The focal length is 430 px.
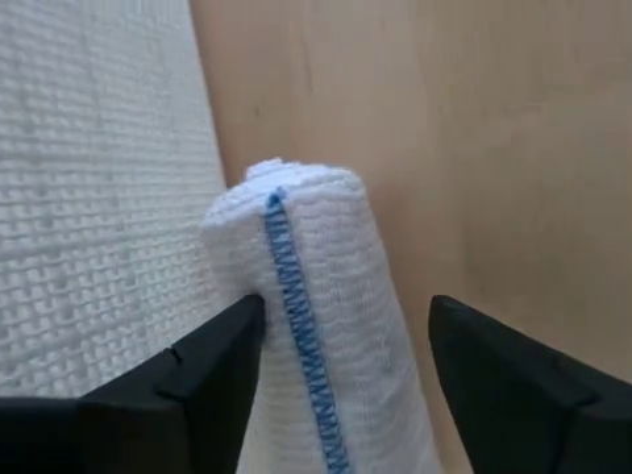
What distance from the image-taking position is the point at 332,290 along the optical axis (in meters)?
0.109

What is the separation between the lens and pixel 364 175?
0.467 ft

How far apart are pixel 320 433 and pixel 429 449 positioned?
42mm

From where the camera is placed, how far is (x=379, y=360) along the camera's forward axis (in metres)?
0.116

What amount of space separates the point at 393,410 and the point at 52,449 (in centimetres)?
9.7

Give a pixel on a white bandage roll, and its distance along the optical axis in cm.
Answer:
(323, 329), 10.9 cm

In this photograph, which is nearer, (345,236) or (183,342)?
(183,342)

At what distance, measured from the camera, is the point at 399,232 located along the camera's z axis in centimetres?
13.9

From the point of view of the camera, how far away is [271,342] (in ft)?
0.361

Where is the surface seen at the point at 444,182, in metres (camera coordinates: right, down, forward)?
(0.038, -0.016, 0.130)

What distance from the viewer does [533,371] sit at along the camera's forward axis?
6.5 cm

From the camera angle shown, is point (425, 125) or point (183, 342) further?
point (425, 125)

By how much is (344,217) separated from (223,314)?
0.130ft

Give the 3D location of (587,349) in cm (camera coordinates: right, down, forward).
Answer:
(7.3, 3.0, 11.7)

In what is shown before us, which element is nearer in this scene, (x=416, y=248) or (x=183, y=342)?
(x=183, y=342)

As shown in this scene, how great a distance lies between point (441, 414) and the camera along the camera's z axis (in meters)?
0.139

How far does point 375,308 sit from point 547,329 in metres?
0.049

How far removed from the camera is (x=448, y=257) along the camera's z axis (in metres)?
0.132
